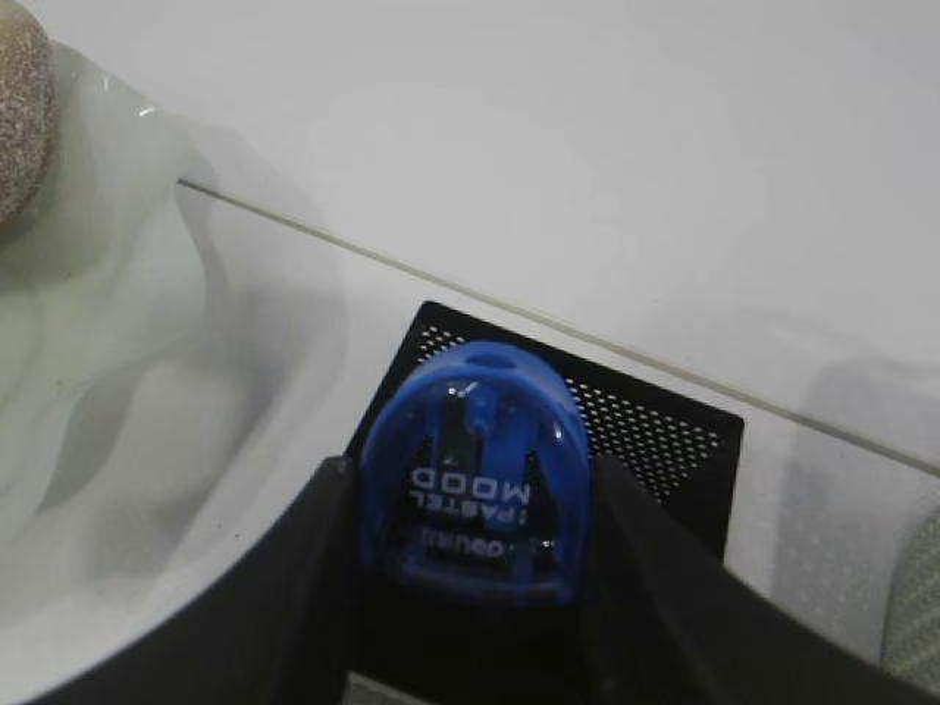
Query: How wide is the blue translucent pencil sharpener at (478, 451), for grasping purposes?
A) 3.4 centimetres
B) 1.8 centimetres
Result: A
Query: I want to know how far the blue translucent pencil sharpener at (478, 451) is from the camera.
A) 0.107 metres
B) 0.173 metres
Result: A
